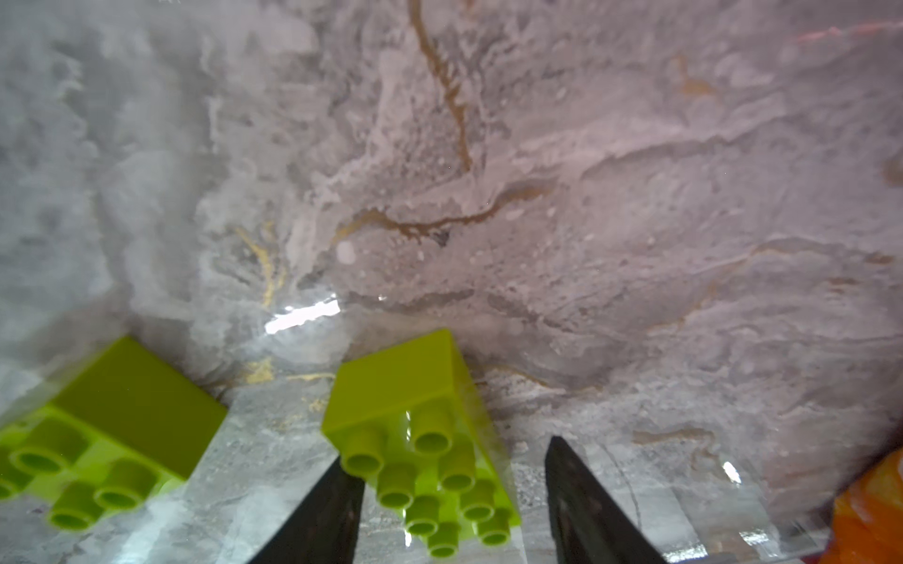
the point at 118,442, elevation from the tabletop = 2 centimeters
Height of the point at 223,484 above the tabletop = 0 centimeters
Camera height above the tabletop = 6 centimeters
